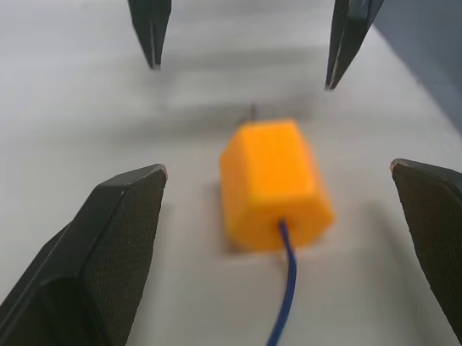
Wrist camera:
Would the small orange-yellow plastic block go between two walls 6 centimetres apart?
Yes
